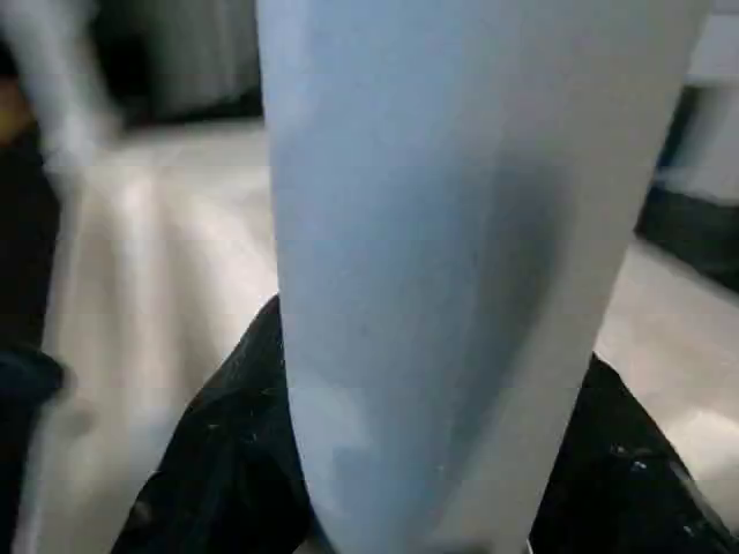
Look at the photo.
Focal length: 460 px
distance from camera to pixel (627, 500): 6 cm
